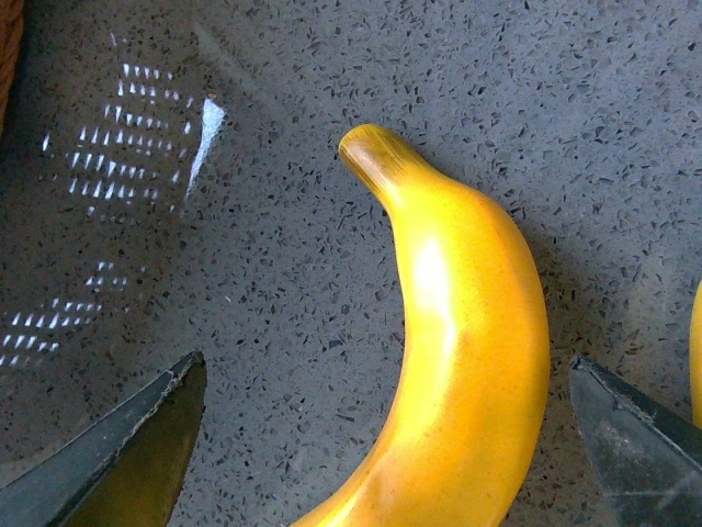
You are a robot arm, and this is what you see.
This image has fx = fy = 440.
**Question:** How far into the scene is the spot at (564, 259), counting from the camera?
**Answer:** 0.131 metres

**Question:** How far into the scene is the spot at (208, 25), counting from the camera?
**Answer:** 0.153 metres

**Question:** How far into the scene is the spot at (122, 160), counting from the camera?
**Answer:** 0.158 metres

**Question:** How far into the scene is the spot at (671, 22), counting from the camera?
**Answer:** 0.127 metres

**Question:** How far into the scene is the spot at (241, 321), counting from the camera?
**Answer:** 0.150 metres

